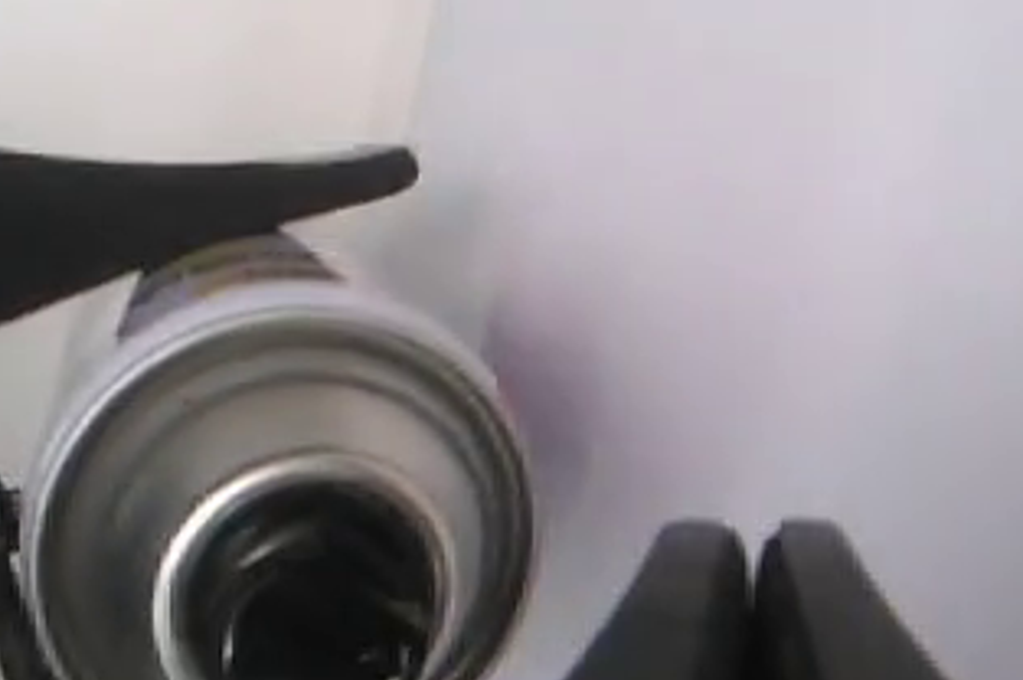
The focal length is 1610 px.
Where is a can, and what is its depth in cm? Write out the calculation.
Pixel: (282, 485)
Endpoints: (59, 409), (495, 661)
Span in the image = sqrt((495 - 59)^2 + (661 - 409)^2) = 504 px
Actual span ≈ 7.0 cm
Depth = focal length * actual span / span in the image = 1610 * 7.0 / 504 = 22.4 cm
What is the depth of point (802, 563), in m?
0.11
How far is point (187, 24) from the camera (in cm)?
43.2
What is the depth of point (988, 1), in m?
0.22
